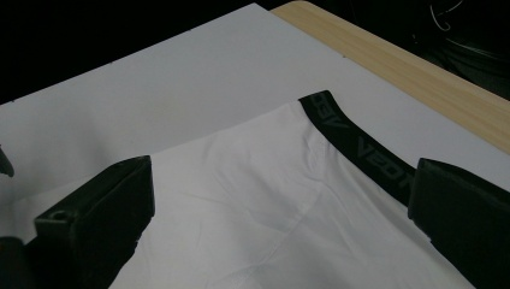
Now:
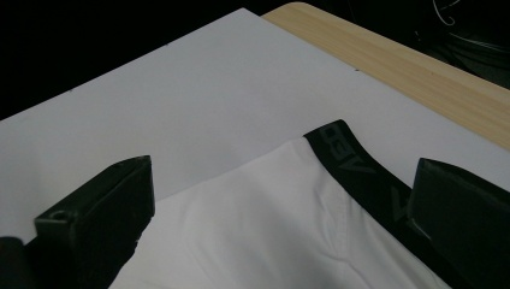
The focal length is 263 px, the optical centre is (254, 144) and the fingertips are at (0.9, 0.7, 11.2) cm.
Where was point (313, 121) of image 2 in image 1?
[306, 91]
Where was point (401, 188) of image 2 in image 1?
[365, 137]
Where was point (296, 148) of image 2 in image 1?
[292, 108]
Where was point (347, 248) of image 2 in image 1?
[323, 172]
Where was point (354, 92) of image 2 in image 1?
[340, 72]
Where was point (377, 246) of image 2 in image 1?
[344, 172]
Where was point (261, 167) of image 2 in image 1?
[263, 122]
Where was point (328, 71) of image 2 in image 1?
[321, 56]
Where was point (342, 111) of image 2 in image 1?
[329, 85]
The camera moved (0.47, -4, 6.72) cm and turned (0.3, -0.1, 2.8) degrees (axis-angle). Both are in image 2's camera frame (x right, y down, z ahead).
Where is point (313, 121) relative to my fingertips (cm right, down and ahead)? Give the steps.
Match in image 1: (306, 91)
Lens distortion: small
With the camera's turn undone = (306, 91) rotated by (-0.3, 0.1, -2.8) degrees = (304, 90)
Shift in y = 90 - 121 = -31 px
Pixels from centre = 90 - 144 = -54 px
Depth = (focal length · move down - pixels from centre · move ahead) / shift = (263 · (-4) - (-54) · 6.72) / (-31) = (-1052 - (-362.88)) / (-31) = -689.12 / (-31) = 22.2 cm
Right of the camera = (x - centre x) · depth / focal length = (313 - 254) · 22.2 / 263 = 5.0 cm
Down from the camera = (y - centre y) · depth / focal length = (121 - 144) · 22.2 / 263 = -1.9 cm
Offset = (right, down, depth) - fingertips = (5.0, -1.9, 22.2) - (0.9, 0.7, 11.2) = (4.1, -2.6, 11.0) cm
Would closing now pinch that exact spot? no
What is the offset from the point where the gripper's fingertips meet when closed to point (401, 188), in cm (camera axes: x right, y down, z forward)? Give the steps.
Match in image 1: (365, 137)
Lens distortion: small
With the camera's turn undone = (365, 137) rotated by (-0.3, 0.1, -2.8) degrees = (365, 133)
Shift in y = 133 - 188 = -55 px
Pixels from centre = 133 - 144 = -11 px
Depth = (focal length · move down - pixels from centre · move ahead) / shift = (263 · (-4) - (-11) · 6.72) / (-55) = (-1052 - (-73.92)) / (-55) = -978.08 / (-55) = 17.8 cm
Right of the camera = (x - centre x) · depth / focal length = (401 - 254) · 17.8 / 263 = 9.9 cm
Down from the camera = (y - centre y) · depth / focal length = (188 - 144) · 17.8 / 263 = 3.0 cm
Offset = (right, down, depth) - fingertips = (9.9, 3.0, 17.8) - (0.9, 0.7, 11.2) = (9.0, 2.3, 6.6) cm
Would closing now pinch that exact spot? no
